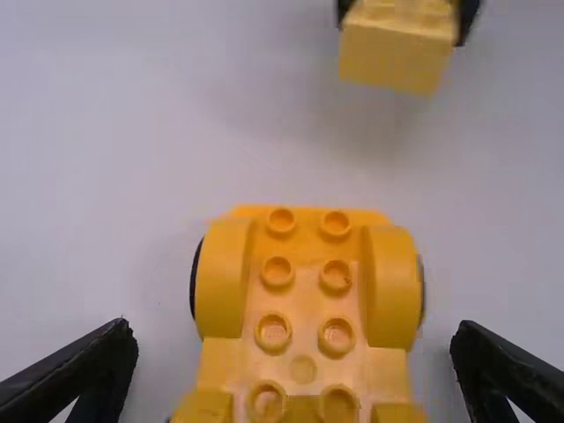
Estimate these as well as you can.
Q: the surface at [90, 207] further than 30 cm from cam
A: nope
